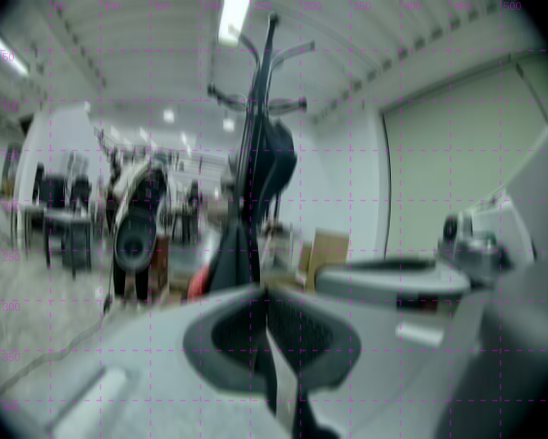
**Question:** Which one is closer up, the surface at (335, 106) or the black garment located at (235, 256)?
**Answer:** The black garment located at (235, 256).

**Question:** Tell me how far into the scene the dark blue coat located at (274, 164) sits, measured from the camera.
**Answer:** About 0.30 m.

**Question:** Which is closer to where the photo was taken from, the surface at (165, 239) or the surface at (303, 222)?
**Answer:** The surface at (165, 239).

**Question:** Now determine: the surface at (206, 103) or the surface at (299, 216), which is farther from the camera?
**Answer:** The surface at (299, 216).

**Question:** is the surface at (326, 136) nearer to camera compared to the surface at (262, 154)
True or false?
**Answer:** False.

